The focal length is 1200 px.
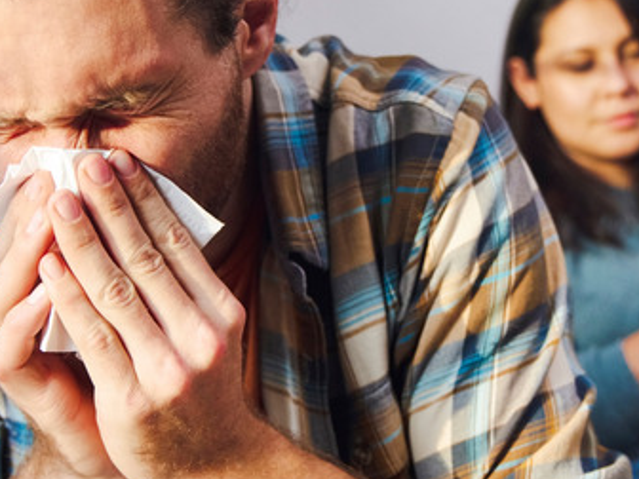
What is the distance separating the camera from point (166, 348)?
27.3 inches

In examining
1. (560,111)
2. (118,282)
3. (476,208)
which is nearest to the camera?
(118,282)

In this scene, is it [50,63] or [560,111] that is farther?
[560,111]

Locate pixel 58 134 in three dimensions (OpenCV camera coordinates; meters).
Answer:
(-0.16, -0.07, 0.75)

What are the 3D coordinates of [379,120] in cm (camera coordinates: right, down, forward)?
(5, -9, 91)

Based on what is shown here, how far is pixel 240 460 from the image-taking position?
2.39ft

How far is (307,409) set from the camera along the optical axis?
0.90 m

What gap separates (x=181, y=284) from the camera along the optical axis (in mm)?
716

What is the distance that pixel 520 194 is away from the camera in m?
0.90

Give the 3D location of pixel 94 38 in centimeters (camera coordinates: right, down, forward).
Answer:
(-14, -12, 72)

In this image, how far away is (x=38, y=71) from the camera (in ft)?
2.37

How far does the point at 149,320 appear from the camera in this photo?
69cm

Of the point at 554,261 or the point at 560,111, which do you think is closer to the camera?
the point at 554,261

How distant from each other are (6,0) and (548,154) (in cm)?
99

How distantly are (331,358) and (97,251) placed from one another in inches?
11.3

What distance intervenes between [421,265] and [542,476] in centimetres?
17

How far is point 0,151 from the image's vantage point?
77cm

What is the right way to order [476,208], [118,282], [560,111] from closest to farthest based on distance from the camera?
[118,282] → [476,208] → [560,111]

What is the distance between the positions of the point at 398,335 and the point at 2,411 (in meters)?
0.31

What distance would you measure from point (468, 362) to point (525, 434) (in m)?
0.06

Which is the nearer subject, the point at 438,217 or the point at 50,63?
the point at 50,63

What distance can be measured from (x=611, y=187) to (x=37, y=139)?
1000mm

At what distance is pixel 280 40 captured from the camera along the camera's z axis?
104 centimetres
